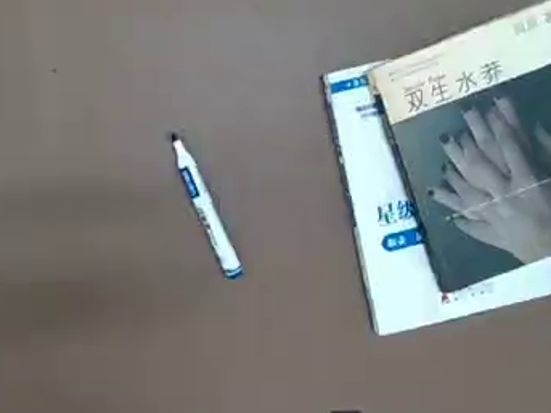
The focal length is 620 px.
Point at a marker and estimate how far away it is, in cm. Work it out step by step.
Location: (196, 188)
Endpoints: (171, 133), (236, 277)
Apparent size = sqrt((236 - 171)^2 + (277 - 133)^2) = 158 px
True size: about 13.8 cm
Depth = focal length * true size / apparent size = 620 * 13.8 / 158 = 54.2 cm
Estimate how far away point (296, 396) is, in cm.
57.2
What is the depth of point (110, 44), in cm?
53.0
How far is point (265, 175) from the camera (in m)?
0.55
